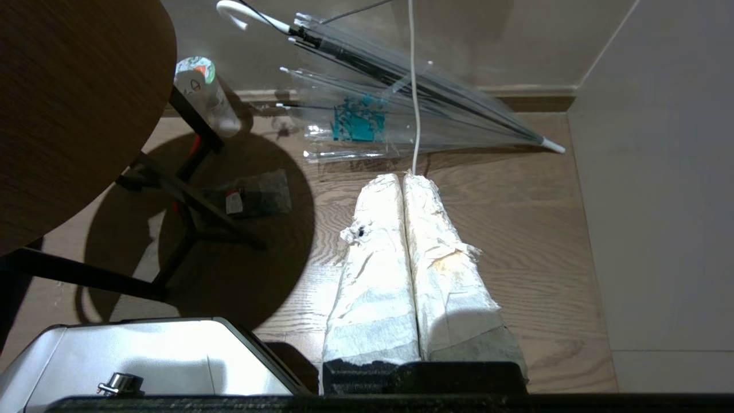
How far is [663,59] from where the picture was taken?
528mm

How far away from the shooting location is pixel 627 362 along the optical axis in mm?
620

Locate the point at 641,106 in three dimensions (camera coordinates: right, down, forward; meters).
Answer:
(0.434, -0.160, 0.577)

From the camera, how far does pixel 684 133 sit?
0.487 m

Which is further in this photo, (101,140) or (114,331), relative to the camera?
(114,331)

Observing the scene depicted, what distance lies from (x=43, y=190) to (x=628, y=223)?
773 mm

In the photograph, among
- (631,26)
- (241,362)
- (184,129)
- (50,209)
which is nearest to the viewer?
(50,209)

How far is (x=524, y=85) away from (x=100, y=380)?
2.953 ft

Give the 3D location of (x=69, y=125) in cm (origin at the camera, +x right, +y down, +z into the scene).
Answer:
(-23.9, -6.6, 29.3)

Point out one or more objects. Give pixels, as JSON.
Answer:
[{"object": "clear umbrella", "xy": [401, 97]}]

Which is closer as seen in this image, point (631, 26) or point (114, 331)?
point (114, 331)

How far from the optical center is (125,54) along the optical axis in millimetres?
321

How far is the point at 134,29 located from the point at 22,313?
31.21 inches

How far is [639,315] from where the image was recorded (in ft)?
1.920

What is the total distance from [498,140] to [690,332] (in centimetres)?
45.2

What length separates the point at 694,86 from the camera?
1.550ft

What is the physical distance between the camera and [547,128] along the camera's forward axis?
2.724ft

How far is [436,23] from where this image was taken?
0.645m
